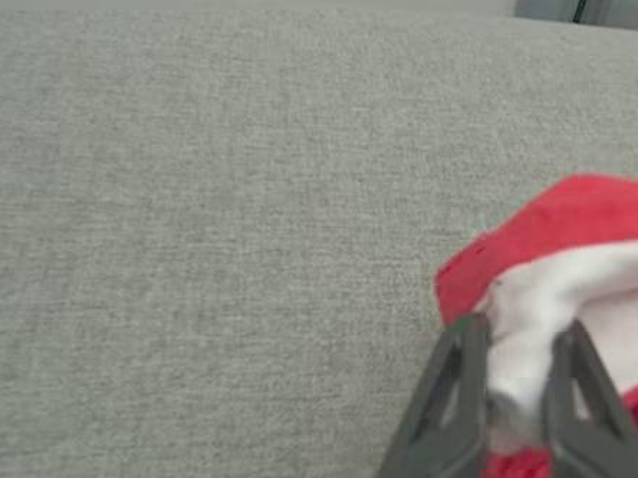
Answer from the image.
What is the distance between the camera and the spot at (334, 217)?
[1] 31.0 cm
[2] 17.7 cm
2
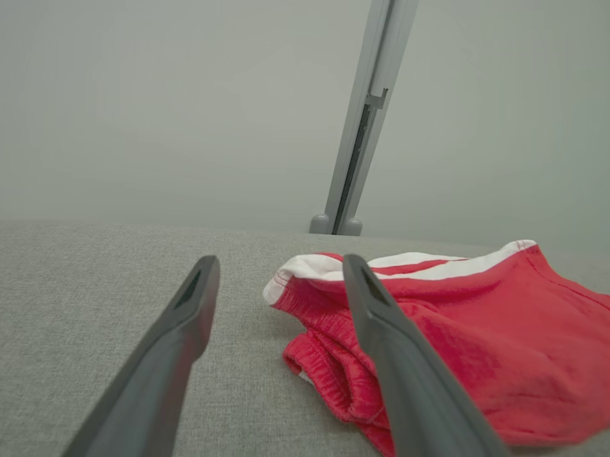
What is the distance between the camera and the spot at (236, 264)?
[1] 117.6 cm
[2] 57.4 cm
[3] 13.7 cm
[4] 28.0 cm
4
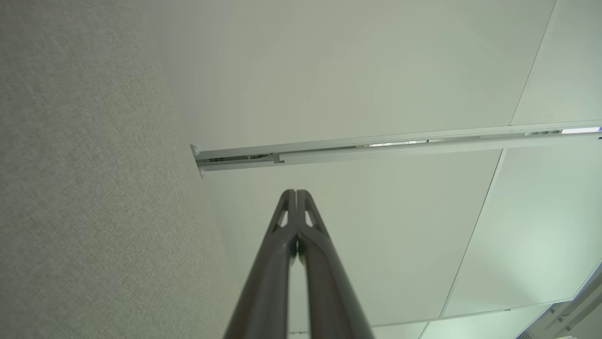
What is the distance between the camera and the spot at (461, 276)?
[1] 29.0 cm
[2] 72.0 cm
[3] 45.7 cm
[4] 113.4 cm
4
